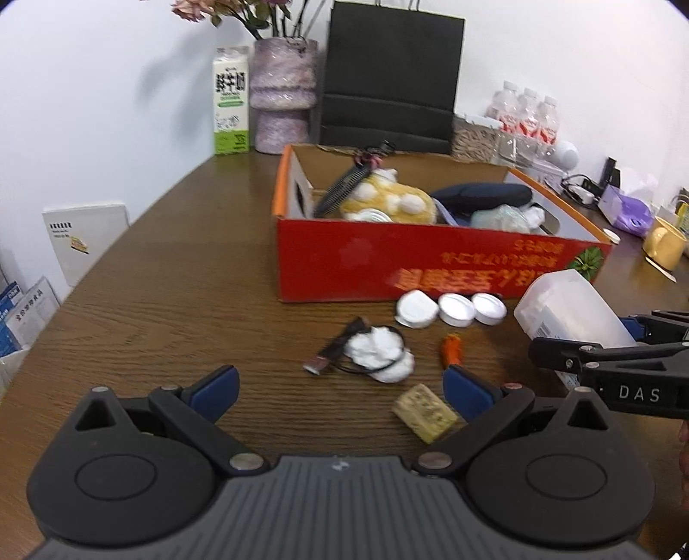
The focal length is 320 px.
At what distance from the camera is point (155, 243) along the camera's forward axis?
30.7 centimetres

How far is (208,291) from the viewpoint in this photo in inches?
9.87

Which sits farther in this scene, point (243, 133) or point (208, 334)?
point (243, 133)

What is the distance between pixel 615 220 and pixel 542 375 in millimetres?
586

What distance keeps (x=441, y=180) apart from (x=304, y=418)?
1.228 ft

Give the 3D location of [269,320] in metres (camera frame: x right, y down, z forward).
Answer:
(-0.053, 0.024, 0.230)

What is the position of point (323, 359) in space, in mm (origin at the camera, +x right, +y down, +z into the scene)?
(-11, 44, 194)

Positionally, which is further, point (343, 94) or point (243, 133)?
point (243, 133)

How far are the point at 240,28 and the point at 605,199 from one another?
92.1cm

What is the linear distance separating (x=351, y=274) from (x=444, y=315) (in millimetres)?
78

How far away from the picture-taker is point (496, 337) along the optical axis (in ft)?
0.754

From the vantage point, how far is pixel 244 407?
0.564 ft

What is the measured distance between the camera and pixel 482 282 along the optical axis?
24.9 centimetres

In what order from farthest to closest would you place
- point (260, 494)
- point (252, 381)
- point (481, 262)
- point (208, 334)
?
point (481, 262)
point (208, 334)
point (252, 381)
point (260, 494)

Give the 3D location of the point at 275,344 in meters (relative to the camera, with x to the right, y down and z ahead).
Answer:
(-0.045, 0.038, 0.213)

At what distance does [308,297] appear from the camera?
0.241 metres

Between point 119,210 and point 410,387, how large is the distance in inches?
37.40

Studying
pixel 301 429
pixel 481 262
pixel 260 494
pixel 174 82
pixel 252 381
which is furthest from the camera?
pixel 174 82

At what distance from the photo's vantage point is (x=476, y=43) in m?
0.520

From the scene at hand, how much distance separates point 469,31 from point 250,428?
2.647ft

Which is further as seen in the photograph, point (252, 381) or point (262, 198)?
point (262, 198)

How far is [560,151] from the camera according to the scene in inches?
23.90

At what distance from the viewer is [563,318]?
0.551 feet
